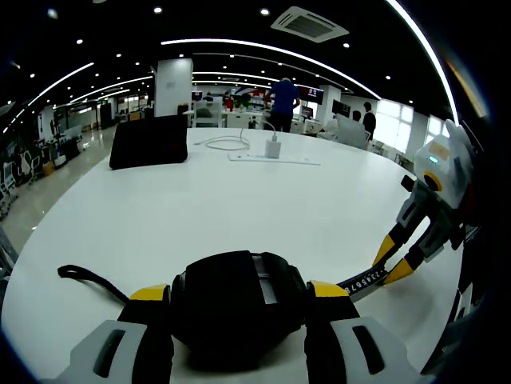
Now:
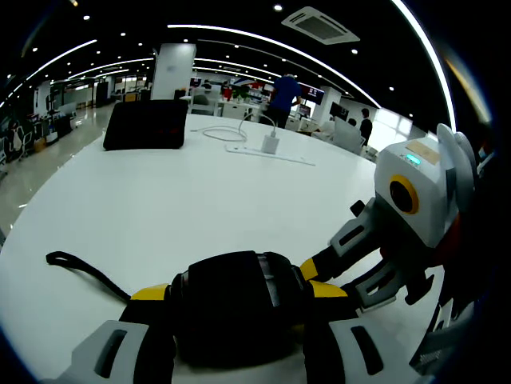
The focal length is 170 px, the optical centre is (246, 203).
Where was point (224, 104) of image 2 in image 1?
[227, 115]
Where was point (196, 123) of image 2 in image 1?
[198, 136]
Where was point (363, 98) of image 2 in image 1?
[363, 91]
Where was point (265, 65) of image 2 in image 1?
[263, 71]
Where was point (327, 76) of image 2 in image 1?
[325, 74]
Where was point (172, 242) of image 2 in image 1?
[177, 251]
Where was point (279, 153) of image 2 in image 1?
[282, 156]
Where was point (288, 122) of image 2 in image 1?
[292, 126]
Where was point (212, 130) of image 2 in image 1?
[215, 142]
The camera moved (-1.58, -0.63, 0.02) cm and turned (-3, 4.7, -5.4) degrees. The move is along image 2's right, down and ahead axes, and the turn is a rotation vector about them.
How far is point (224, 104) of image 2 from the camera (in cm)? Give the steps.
Same point in image 1: (227, 115)
Lens distortion: too large to triangulate
Depth by eye ≈ 285.8 cm
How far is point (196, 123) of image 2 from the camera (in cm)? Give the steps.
Same point in image 1: (198, 136)
Lens distortion: too large to triangulate
Depth by eye ≈ 66.4 cm
